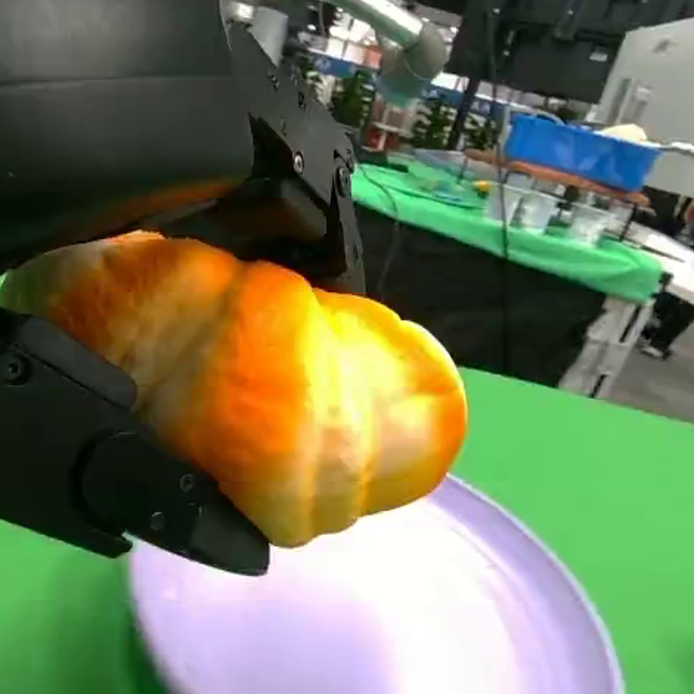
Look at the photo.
**Question:** What is the distance between the camera and the white panel (meters)?
**Answer:** That's 1.296m.

**Question:** how wide would u say the blue tub is
(in meters)
**Answer:** Somewhere near 0.075m.

**Question:** Estimate the true distance between the white panel at (678, 96) and the blue tub at (575, 149). (in meters)
**Answer:** They're about 0.568m apart.

